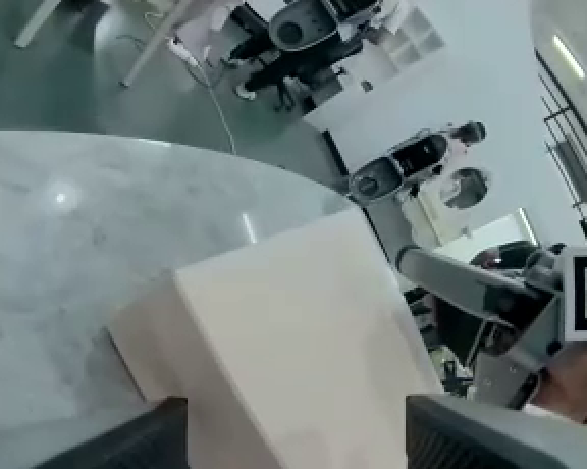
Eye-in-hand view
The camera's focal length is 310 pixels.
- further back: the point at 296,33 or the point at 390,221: The point at 390,221
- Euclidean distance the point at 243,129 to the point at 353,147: 1.98 m
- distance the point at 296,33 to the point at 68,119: 1.43 m
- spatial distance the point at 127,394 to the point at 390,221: 3.44 m
